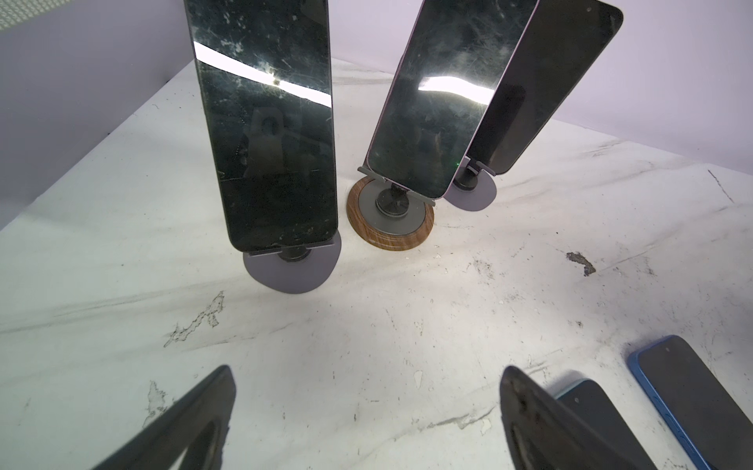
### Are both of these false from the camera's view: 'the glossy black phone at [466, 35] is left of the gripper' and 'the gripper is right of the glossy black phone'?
Yes.

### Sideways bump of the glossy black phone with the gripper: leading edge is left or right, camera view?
Right.

